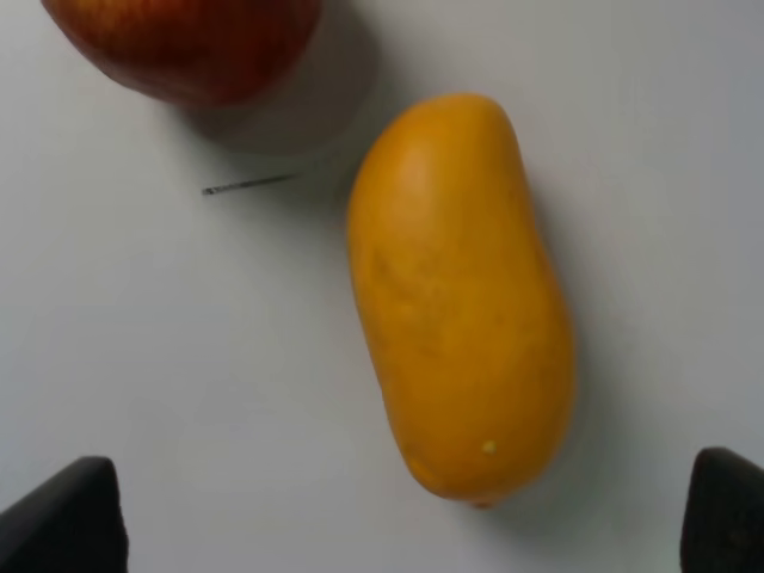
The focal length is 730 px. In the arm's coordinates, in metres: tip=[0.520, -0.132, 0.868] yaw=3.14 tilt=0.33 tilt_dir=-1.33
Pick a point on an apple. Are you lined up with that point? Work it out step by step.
Apple: at (185, 45)
Spot straight below the gripper: (408, 368)
Gap right in the picture ≈ -0.059 m
Gap up in the picture ≈ 0.087 m
Picture right, in the arm's axes = (cos(yaw), sin(yaw)) = (cos(3.14), sin(3.14)) = (-1.000, 0.002)
Picture up, in the arm's axes = (-sin(yaw), cos(yaw)) = (-0.002, -1.000)
Move = gap right × picture right + gap up × picture up = -0.059 × (-1.000, 0.002) + 0.087 × (-0.002, -1.000) = (0.059, -0.087) m
New position = tip + move = (0.520, -0.132) + (0.059, -0.087) = (0.579, -0.219) m
Distance to move = √(0.059² + (-0.087)²) = 0.105 m
Lined up (within 0.02 m)? 0.105 ≥ 0.02, so no
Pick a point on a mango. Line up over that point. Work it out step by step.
Mango: at (460, 300)
Spot straight below the gripper: (408, 368)
Gap right in the picture ≈ 0.015 m
Gap up in the picture ≈ 0.019 m
Picture right, in the arm's axes = (cos(yaw), sin(yaw)) = (cos(3.14), sin(3.14)) = (-1.000, 0.002)
Picture up, in the arm's axes = (-sin(yaw), cos(yaw)) = (-0.002, -1.000)
Move = gap right × picture right + gap up × picture up = 0.015 × (-1.000, 0.002) + 0.019 × (-0.002, -1.000) = (-0.015, -0.019) m
New position = tip + move = (0.520, -0.132) + (-0.015, -0.019) = (0.505, -0.151) m
Distance to move = √((-0.015)² + (-0.019)²) = 0.024 m
Lined up before moving (within 0.02 m)? 0.024 ≥ 0.02, so no
